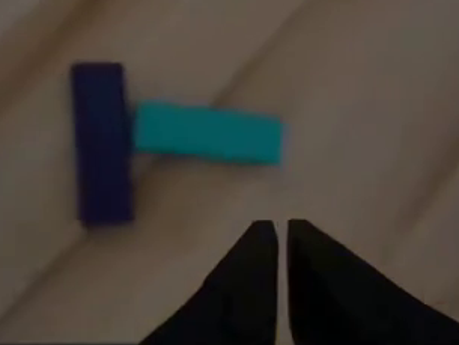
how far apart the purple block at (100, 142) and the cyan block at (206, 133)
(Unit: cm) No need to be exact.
Around 5 cm.
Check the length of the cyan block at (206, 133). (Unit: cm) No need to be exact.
Around 8 cm.
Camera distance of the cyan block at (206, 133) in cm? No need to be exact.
Around 24 cm.
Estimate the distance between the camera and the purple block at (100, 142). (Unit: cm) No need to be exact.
Around 22 cm.
